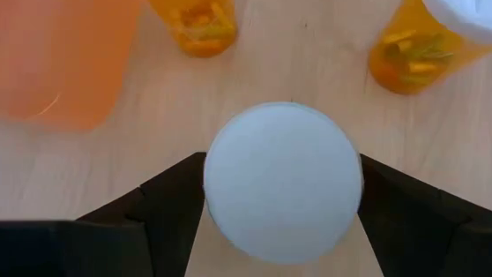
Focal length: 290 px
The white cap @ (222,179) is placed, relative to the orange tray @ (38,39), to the right in this shot.
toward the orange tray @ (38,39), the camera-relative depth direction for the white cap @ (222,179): farther
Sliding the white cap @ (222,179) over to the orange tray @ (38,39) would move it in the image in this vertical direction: up.
